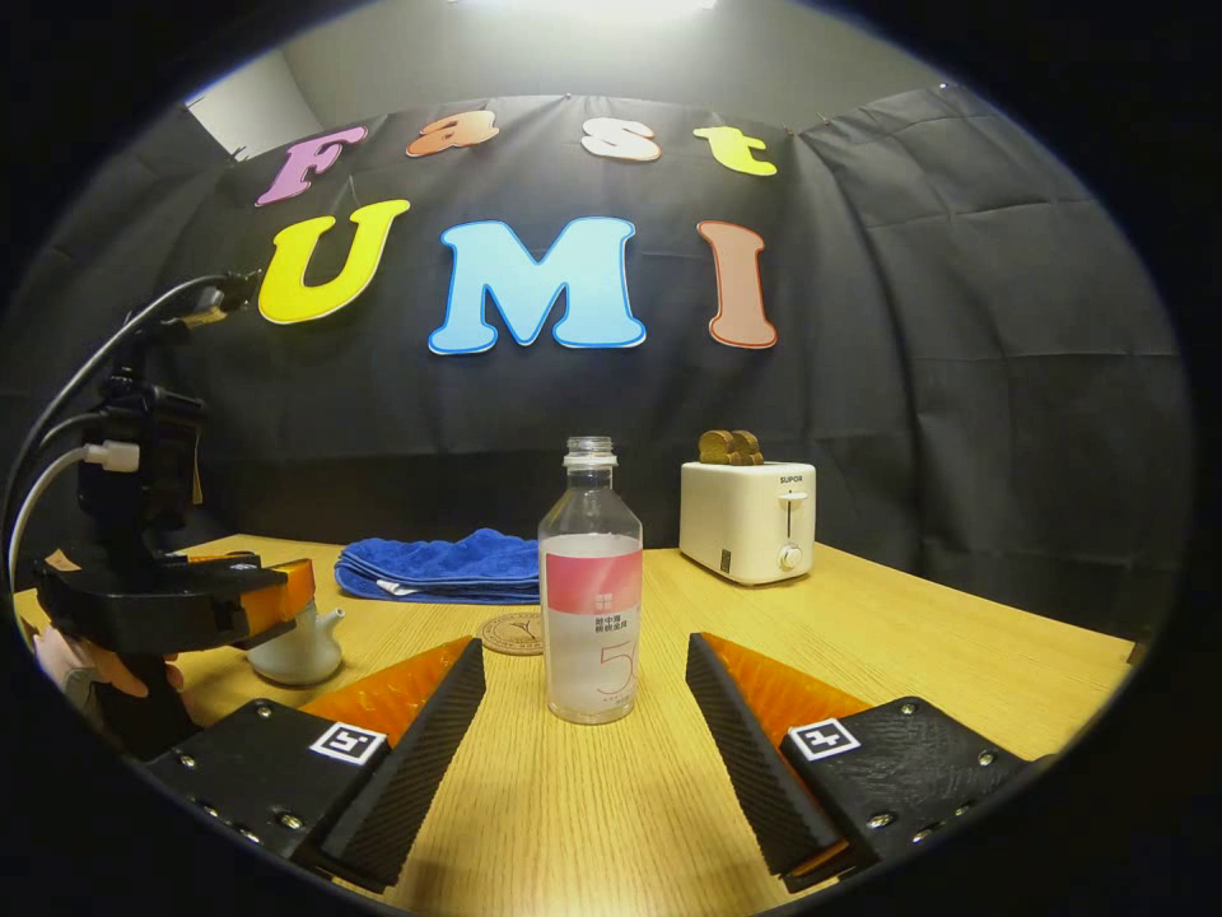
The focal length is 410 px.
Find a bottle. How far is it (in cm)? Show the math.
Position in the image: (588, 536)
Edges: (540, 580), (640, 580)
Span in the image = 640 - 540 = 100 px
Real span ≈ 5.2 cm
Depth = focal length × real span / span in the image = 410 × 5.2 / 100 = 21.3 cm
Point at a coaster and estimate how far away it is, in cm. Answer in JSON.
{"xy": [509, 634], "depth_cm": 33.2}
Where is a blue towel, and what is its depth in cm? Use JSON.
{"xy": [475, 571], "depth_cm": 43.9}
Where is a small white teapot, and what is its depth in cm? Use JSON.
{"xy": [294, 660], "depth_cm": 20.3}
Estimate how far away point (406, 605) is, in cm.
40.3
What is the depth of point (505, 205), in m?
0.598
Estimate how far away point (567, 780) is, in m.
0.154
